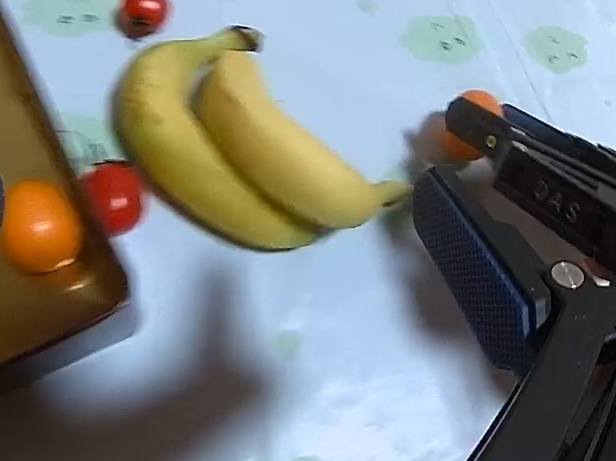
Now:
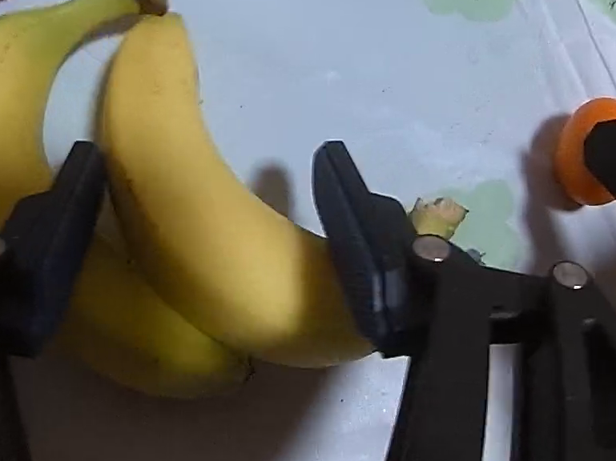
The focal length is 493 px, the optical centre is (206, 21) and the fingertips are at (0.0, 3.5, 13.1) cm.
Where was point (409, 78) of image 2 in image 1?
[402, 93]
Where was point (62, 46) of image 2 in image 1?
[197, 63]
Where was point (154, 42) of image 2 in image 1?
[252, 65]
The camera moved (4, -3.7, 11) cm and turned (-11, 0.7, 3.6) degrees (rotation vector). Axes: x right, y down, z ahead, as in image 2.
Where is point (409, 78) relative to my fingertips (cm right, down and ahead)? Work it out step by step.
Same point in image 1: (402, 93)
Lens distortion: large, but it has little effect on this depth
With the camera's turn undone = (402, 93) rotated by (11, -0.7, -3.6) degrees = (395, -14)
Disparity in y = -14 - 78 = -92 px
Pixels from centre = -14 - 21 = -35 px
Depth = (focal length * move down - pixels from centre * move ahead) / disparity = (493 * (-3.7) - (-35) * 11) / (-92) = (-1824.1 - (-385)) / (-92) = -1439.1 / (-92) = 15.6 cm
Right of the camera ~ 6.9 cm
Down from the camera ~ 2.0 cm
From the fingertips = (right, down, depth) - fingertips = (6.9, 2.0, 15.6) - (0.0, 3.5, 13.1) = (6.9, -1.5, 2.5) cm
Between the fingers? no
